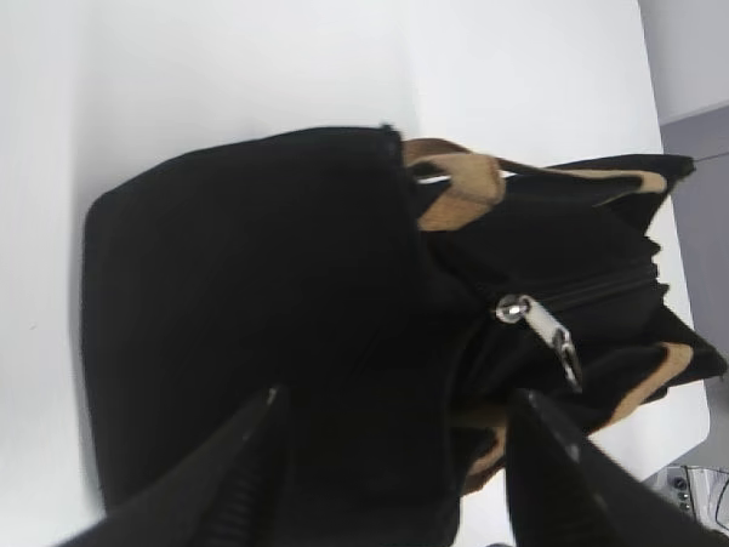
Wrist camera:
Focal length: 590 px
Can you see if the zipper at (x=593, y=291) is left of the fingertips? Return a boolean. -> false
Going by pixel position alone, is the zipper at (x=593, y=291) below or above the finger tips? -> above
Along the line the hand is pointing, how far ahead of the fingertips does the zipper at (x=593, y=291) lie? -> 117 mm
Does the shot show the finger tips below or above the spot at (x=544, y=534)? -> above
